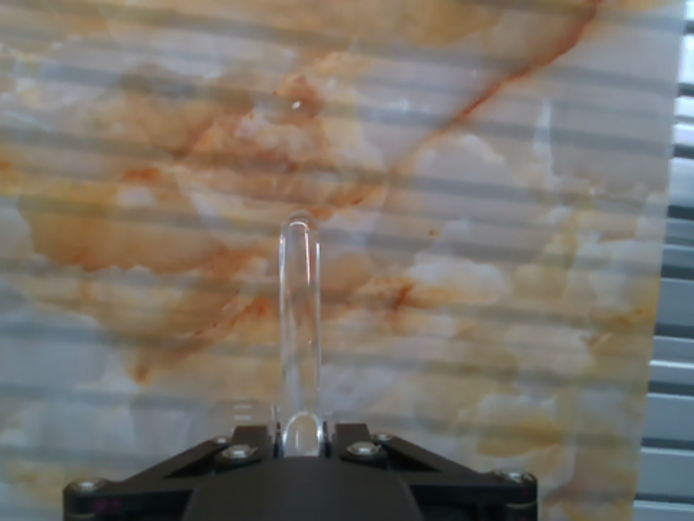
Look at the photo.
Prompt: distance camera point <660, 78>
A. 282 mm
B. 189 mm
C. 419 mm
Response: C

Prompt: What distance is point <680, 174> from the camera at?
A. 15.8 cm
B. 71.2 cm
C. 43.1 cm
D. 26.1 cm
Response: C

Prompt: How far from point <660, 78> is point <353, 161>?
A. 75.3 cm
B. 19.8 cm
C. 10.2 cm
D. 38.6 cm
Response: B

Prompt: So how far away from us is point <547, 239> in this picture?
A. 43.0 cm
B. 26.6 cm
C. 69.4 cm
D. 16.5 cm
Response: A

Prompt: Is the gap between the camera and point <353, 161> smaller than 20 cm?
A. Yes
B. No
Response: B

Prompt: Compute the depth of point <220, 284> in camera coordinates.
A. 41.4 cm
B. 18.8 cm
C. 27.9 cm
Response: A

